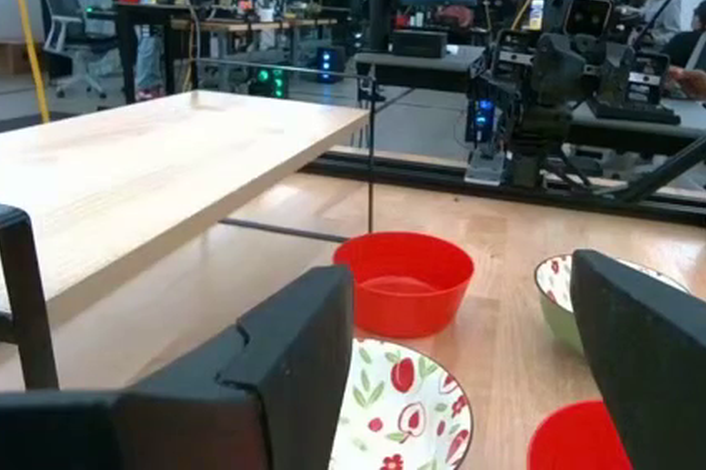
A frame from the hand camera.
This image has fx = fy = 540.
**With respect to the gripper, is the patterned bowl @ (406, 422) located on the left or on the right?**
Left.

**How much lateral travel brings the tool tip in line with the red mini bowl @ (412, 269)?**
Left: 0.7 cm.

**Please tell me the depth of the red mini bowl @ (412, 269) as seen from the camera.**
Approx. 49.5 cm.

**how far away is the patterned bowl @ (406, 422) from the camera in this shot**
Approx. 30.9 cm.

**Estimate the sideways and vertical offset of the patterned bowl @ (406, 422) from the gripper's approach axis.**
Left: 1.2 cm, down: 18.3 cm.

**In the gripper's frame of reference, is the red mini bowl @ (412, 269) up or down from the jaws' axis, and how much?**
Down: 19.4 cm.

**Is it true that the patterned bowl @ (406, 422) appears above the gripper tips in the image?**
No.

